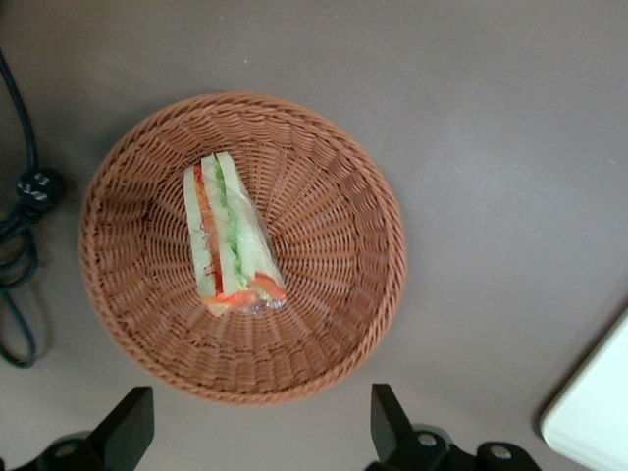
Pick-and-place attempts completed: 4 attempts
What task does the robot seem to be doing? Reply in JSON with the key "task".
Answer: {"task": "putting a sandwich in a basket or taking it out"}
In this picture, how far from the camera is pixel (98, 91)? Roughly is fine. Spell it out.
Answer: Three hundred fifty-five millimetres.
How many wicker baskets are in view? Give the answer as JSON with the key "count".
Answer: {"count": 1}
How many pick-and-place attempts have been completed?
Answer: 4 attempts
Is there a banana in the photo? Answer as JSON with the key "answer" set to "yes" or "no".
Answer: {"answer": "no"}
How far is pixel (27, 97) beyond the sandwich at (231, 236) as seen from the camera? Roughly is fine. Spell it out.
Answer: Sixty-nine millimetres.
